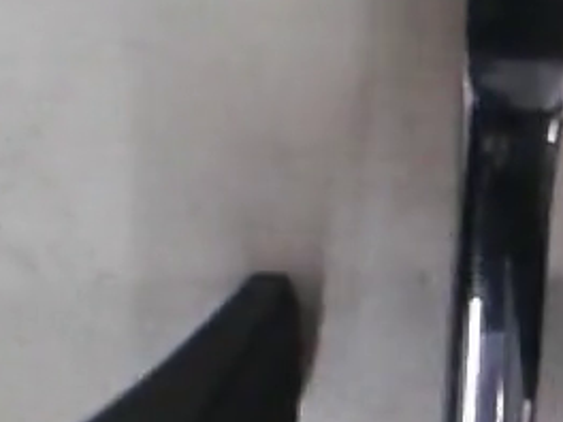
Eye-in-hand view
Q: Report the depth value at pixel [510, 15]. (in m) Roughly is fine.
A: 0.10
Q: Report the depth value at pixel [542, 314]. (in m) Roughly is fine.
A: 0.12
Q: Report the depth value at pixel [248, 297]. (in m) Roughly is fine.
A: 0.11
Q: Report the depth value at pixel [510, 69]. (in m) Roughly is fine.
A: 0.10
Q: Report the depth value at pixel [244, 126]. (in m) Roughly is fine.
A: 0.12
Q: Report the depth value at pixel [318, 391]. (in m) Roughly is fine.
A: 0.13
